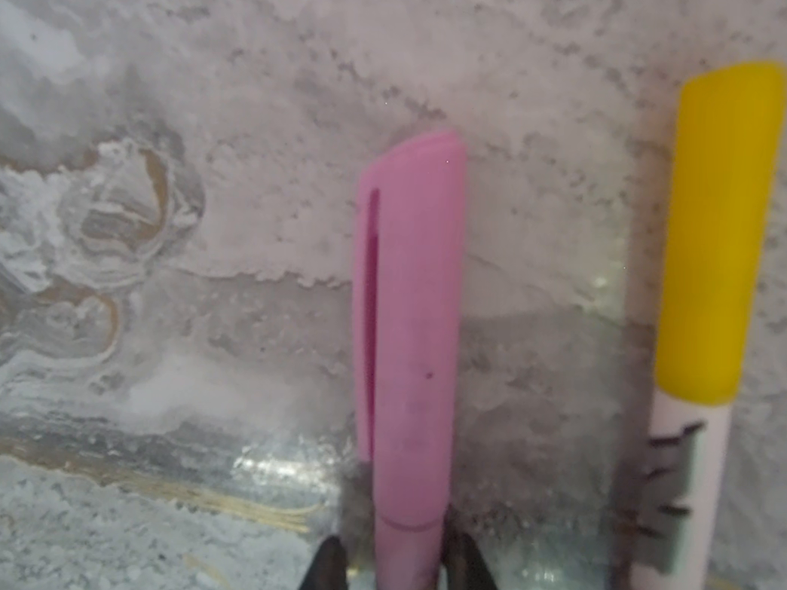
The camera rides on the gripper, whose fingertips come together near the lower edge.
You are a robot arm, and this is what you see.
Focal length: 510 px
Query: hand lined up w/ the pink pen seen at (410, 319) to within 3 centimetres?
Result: No.
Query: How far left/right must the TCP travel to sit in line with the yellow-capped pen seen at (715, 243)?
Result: 43 millimetres right.
